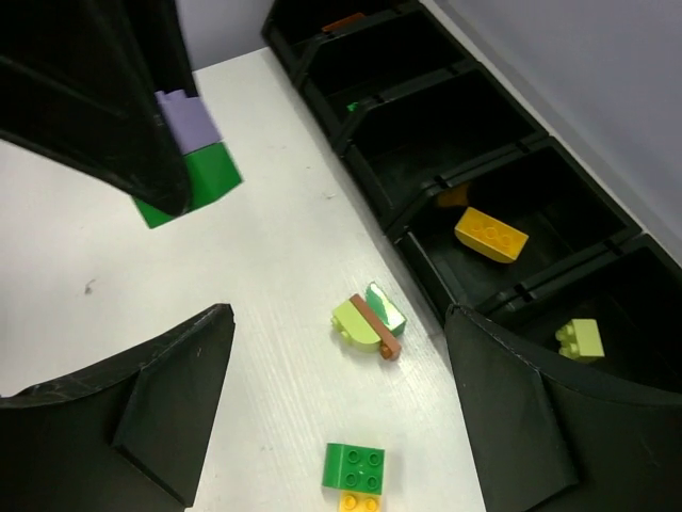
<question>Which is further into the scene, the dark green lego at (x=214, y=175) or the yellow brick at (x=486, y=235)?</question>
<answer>Farther: the yellow brick</answer>
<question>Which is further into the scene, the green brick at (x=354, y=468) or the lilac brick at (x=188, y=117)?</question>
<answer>Farther: the green brick</answer>
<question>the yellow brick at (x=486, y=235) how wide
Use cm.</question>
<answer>I'd say 3.6 centimetres.</answer>
